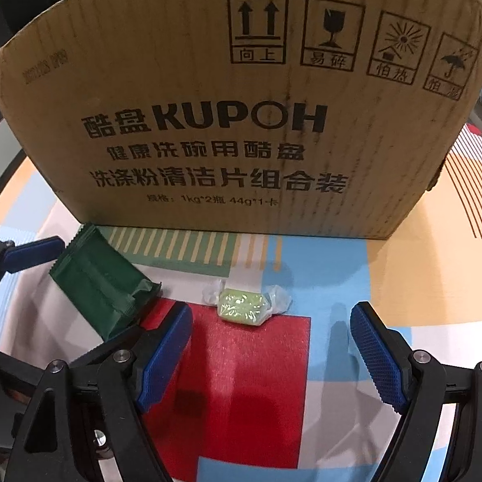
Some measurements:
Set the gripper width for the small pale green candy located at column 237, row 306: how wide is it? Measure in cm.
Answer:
1.7 cm.
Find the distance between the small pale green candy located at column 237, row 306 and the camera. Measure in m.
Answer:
0.126 m.
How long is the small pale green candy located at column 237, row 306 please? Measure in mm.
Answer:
27 mm.
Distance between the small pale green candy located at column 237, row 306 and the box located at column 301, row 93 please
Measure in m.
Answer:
0.103 m.
